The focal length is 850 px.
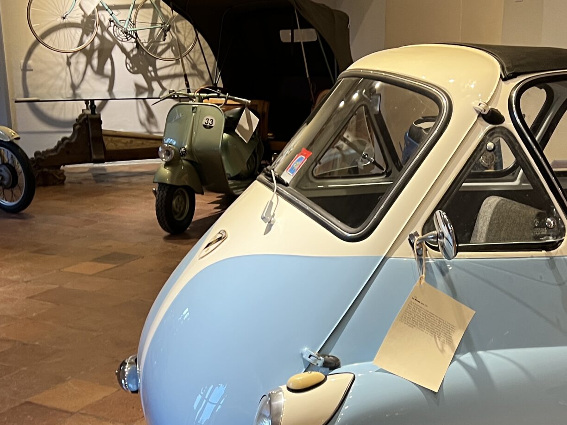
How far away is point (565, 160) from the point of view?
9.61 feet

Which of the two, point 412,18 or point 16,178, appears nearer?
point 16,178

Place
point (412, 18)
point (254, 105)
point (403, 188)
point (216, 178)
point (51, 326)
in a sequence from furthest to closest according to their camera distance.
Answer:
point (412, 18)
point (254, 105)
point (216, 178)
point (51, 326)
point (403, 188)

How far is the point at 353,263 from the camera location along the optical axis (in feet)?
7.39

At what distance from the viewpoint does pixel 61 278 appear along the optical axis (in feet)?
19.9

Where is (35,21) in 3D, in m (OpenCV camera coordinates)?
(-3.08, -2.36, 11.18)

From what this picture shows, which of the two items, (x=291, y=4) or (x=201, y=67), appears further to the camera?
(x=201, y=67)

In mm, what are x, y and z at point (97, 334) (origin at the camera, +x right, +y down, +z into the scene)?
(-1051, 697, 4854)

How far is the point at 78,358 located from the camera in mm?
4485

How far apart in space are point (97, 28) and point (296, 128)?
3569 millimetres

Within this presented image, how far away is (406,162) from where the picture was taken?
242 centimetres

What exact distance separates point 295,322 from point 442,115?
0.72m

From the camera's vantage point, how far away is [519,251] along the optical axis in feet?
7.49

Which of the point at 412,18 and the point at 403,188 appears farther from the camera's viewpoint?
the point at 412,18

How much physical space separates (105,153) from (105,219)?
2267mm

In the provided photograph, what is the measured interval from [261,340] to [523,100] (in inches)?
39.6

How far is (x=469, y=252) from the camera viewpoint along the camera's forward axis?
2.26 meters

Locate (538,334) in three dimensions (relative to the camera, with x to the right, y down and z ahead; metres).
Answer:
(0.70, 0.33, 2.28)

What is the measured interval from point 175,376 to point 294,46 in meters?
6.86

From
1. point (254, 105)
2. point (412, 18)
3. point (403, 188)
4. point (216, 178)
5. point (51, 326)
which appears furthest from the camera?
point (412, 18)

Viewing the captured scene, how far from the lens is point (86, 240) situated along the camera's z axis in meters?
7.28

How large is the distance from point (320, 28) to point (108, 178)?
3868 mm

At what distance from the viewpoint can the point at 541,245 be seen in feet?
7.52
